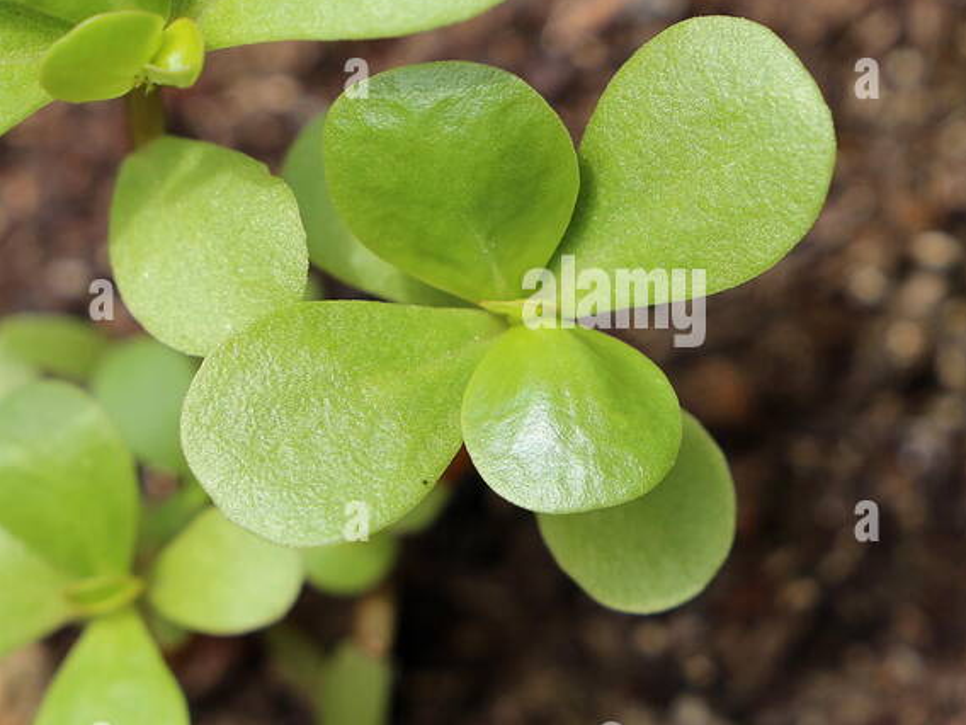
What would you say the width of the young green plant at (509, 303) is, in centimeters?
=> Around 3 centimeters across.
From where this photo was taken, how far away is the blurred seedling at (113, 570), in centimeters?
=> Roughly 13 centimeters.
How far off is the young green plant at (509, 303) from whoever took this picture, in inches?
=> It's about 5 inches away.
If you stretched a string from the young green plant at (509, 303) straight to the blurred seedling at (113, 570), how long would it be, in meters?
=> About 0.03 meters apart.
